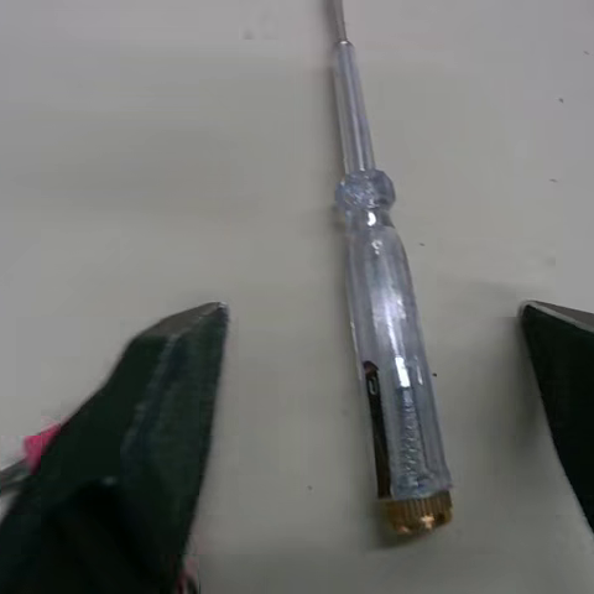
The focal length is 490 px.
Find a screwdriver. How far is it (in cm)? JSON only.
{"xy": [413, 479], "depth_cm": 9.0}
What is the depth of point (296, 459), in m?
0.10
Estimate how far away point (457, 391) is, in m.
0.10
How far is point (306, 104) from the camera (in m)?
0.13
